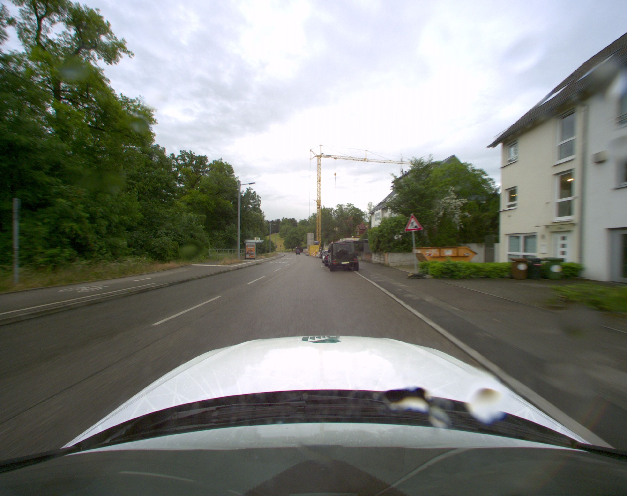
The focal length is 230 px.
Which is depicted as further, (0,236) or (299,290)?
(0,236)

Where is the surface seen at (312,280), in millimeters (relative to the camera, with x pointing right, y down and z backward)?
(-272, 1651, -11645)

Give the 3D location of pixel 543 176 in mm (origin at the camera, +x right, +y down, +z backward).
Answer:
(11846, -3637, -12318)

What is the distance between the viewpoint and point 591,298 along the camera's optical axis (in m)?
5.07

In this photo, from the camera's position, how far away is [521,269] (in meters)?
10.0

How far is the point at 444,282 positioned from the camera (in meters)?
9.47

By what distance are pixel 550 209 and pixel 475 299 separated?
10.1m

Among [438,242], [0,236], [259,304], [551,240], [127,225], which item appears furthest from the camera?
[438,242]

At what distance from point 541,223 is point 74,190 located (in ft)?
74.9

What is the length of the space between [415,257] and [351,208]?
60.3m

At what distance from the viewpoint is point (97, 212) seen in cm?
1249

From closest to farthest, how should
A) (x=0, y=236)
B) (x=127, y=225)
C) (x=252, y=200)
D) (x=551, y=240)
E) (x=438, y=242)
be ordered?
(x=0, y=236) → (x=551, y=240) → (x=127, y=225) → (x=438, y=242) → (x=252, y=200)

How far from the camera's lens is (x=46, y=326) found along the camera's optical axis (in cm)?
504

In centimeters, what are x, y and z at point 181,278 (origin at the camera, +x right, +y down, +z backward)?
(-694, 161, -1196)

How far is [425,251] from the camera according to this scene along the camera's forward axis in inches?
592

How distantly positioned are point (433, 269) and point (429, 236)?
30.8ft

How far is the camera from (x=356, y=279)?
37.9ft

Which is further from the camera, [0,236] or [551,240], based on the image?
[551,240]

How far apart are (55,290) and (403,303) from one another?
449 inches

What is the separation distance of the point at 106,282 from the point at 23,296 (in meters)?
2.97

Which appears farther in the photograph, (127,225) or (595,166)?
(127,225)

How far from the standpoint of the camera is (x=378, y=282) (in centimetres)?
1013

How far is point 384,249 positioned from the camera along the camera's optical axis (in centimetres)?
1988
